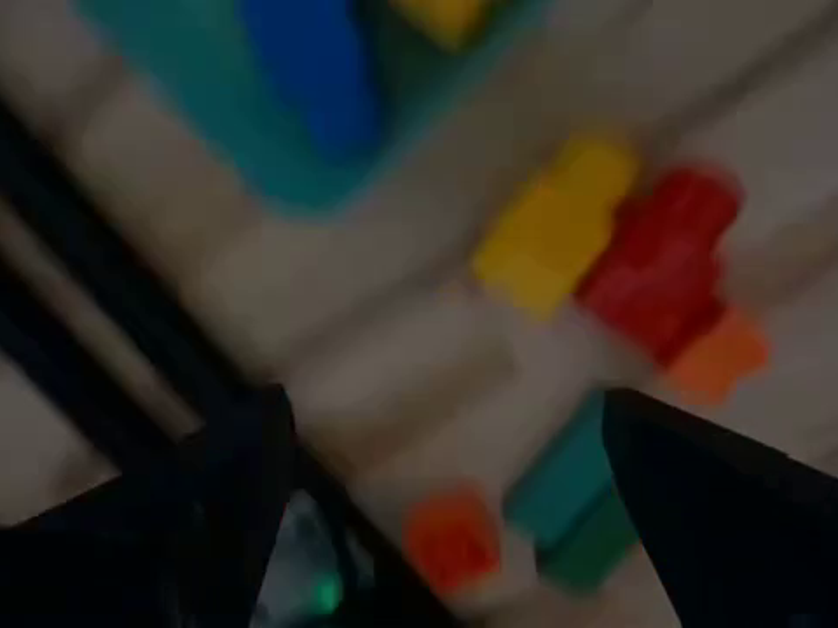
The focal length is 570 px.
* **lens-to-teal bin located at 178,35 distance (inches):** 8
* **estimated depth of the yellow block located at 547,241 (inches):** 7
* **the yellow block located at 547,241 left or right of hand:** right
* **Image vertical correction to aim the jaws at the teal bin located at 178,35:** up
* **lateral correction for the teal bin located at 178,35:** left
